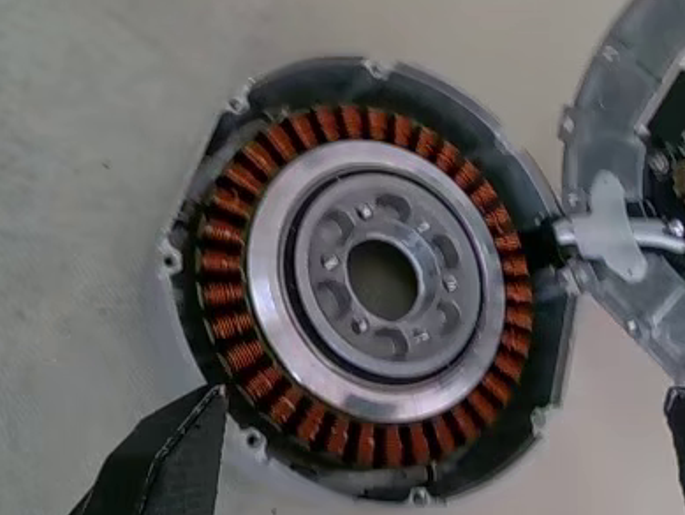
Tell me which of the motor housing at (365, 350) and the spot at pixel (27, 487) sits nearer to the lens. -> the spot at pixel (27, 487)
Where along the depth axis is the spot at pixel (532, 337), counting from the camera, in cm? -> roughly 15.7 centimetres
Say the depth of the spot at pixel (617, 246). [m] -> roughly 0.149 metres
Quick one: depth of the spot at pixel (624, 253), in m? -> roughly 0.148 metres
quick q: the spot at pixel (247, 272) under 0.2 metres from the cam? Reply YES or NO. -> YES
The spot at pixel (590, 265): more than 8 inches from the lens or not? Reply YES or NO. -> NO
